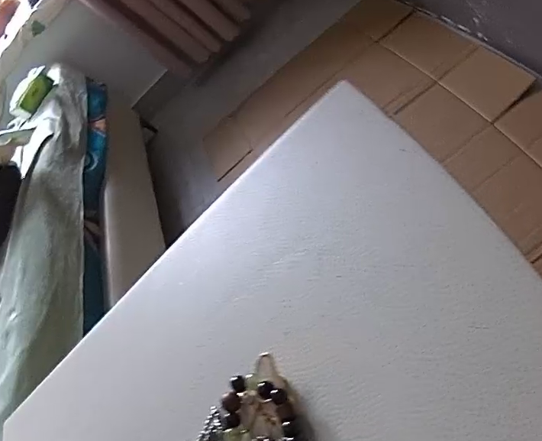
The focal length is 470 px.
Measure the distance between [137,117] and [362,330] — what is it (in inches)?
60.33

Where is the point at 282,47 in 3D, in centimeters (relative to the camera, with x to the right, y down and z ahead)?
(4.0, -52.9, 136.7)

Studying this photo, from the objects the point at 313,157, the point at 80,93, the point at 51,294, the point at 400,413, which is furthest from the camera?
the point at 80,93

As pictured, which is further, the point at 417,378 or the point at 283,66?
the point at 283,66

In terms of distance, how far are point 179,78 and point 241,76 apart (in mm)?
354

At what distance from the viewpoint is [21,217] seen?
2.387ft

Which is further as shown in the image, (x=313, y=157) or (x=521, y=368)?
(x=313, y=157)

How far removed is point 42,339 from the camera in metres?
0.518

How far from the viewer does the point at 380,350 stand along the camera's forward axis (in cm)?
17.3

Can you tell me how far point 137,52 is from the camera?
158.0 centimetres

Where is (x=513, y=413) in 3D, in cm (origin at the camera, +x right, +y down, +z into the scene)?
(7.9, 5.6, 12.6)

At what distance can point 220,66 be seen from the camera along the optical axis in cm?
158.6

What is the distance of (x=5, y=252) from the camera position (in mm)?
697

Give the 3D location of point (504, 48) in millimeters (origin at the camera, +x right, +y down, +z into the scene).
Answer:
(435, -346, 775)

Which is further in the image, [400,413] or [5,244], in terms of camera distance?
[5,244]

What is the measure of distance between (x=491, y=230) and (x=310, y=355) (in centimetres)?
9.2

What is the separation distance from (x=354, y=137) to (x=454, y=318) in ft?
0.386

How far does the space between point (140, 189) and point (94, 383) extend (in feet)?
2.850

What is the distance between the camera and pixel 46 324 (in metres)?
0.543

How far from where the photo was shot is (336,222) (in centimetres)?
22.5

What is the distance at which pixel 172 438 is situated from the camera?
223 mm

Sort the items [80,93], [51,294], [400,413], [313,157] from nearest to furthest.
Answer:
[400,413] → [313,157] → [51,294] → [80,93]

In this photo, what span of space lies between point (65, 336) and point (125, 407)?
34.7 cm
